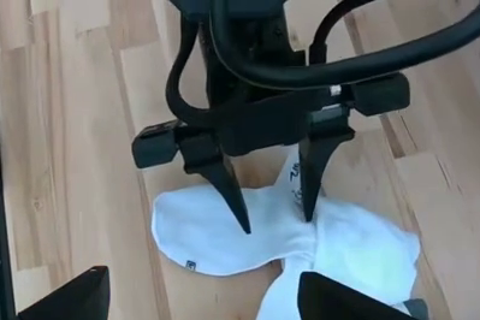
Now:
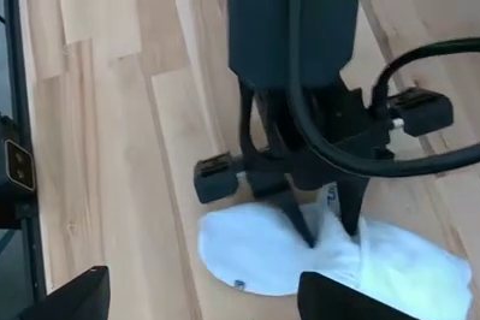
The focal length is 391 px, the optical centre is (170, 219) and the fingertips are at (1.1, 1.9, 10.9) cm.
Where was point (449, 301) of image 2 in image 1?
[399, 276]
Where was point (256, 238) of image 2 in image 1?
[214, 218]
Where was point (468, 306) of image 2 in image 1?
[415, 280]
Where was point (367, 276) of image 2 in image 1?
[323, 255]
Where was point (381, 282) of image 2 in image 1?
[336, 261]
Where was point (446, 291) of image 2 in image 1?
[397, 267]
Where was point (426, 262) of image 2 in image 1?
[378, 240]
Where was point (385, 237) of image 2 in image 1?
[343, 216]
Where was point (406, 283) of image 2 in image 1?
[358, 261]
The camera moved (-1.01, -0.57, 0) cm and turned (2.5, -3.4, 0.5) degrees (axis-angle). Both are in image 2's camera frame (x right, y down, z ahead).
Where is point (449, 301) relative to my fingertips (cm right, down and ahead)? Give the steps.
Match in image 1: (399, 276)
Lens distortion: small, but the point shifts too little to triangulate reliably
Estimated depth: about 27.8 cm
Right of the camera: about 20.1 cm
Down from the camera: about 5.9 cm
Offset = (right, down, depth) - fingertips = (20.1, 5.9, 27.8) - (1.1, 1.9, 10.9) = (19.0, 4.0, 16.9) cm
Between the fingers? no
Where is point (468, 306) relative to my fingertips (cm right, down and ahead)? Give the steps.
Match in image 1: (415, 280)
Lens distortion: small, but the point shifts too little to triangulate reliably
Estimated depth: about 27.7 cm
Right of the camera: about 21.4 cm
Down from the camera: about 6.2 cm
Offset = (right, down, depth) - fingertips = (21.4, 6.2, 27.7) - (1.1, 1.9, 10.9) = (20.3, 4.3, 16.8) cm
Between the fingers? no
